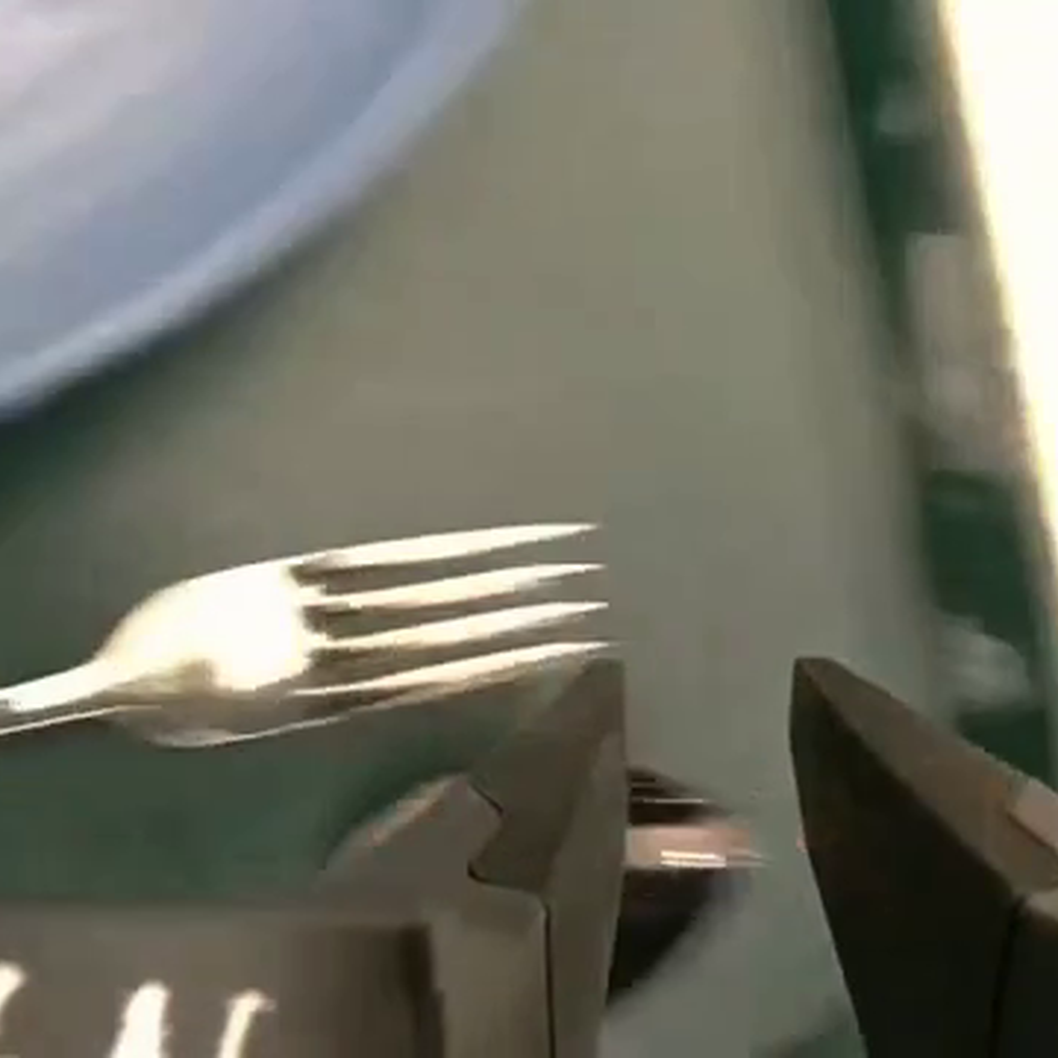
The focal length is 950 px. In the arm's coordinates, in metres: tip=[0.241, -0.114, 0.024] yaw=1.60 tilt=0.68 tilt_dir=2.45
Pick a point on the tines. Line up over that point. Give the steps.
Tines: at (407, 601)
Spot straight below the gripper: (569, 685)
Error right in the picture ≈ -0.026 m
Error up in the picture ≈ 0.012 m
Picture right, in the arm's axes = (cos(yaw), sin(yaw)) = (cos(1.60), sin(1.60)) = (-0.029, 1.000)
Picture up, in the arm's axes = (-sin(yaw), cos(yaw)) = (-1.000, -0.029)
Move = error right * picture right + error up * picture up = -0.026 * (-0.029, 1.000) + 0.012 * (-1.000, -0.029) = (-0.011, -0.026) m
New position = tip + move = (0.241, -0.114) + (-0.011, -0.026) = (0.230, -0.140) m
Distance to move = sqrt((-0.011)^2 + (-0.026)^2) = 0.028 m
Lined up already (within 0.02 m)? 0.028 >= 0.02, so no
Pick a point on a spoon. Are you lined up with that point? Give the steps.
Spoon: at (674, 841)
Spot straight below the gripper: (569, 685)
Error right in the picture ≈ 0.006 m
Error up in the picture ≈ -0.020 m
Picture right, in the arm's axes = (cos(yaw), sin(yaw)) = (cos(1.60), sin(1.60)) = (-0.029, 1.000)
Picture up, in the arm's axes = (-sin(yaw), cos(yaw)) = (-1.000, -0.029)
Move = error right * picture right + error up * picture up = 0.006 * (-0.029, 1.000) + (-0.020) * (-1.000, -0.029) = (0.020, 0.007) m
New position = tip + move = (0.241, -0.114) + (0.020, 0.007) = (0.261, -0.107) m
Distance to move = sqrt(0.020^2 + 0.007^2) = 0.021 m
Lined up (within 0.02 m)? 0.021 >= 0.02, so no
